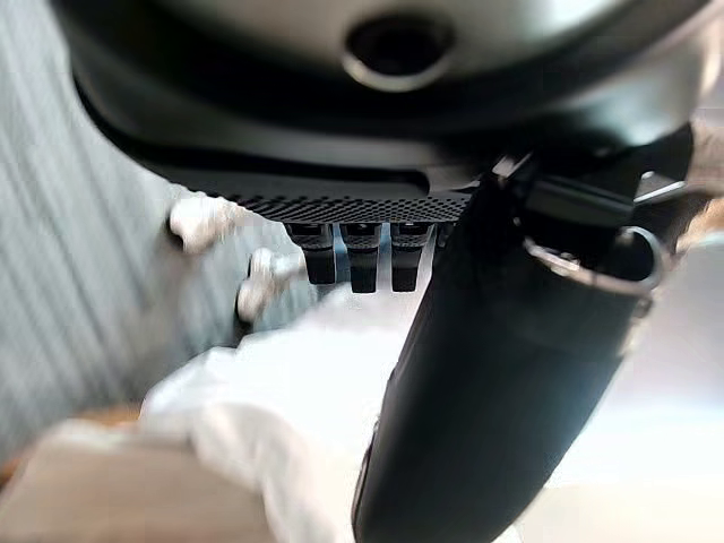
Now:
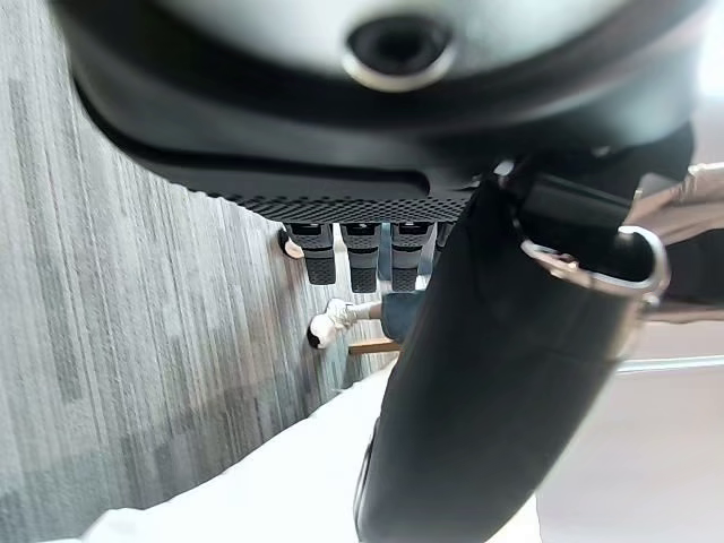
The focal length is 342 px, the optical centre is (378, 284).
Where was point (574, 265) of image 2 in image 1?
on the gripper
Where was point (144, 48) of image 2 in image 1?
on the gripper
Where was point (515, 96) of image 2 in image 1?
on the gripper
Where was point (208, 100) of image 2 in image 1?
on the gripper
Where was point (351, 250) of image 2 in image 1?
on the gripper
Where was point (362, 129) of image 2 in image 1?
on the gripper
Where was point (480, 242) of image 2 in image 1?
on the gripper
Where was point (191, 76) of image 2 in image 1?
on the gripper
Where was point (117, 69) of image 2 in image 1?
on the gripper
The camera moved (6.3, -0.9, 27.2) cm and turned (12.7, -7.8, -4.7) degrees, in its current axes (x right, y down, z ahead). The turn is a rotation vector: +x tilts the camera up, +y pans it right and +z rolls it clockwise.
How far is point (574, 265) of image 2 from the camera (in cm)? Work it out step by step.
Same point in image 1: it moves with the camera, so can't triangulate
Depth ≈ 5.7 cm
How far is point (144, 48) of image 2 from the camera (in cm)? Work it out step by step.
Same point in image 1: it moves with the camera, so can't triangulate
Depth ≈ 4.5 cm
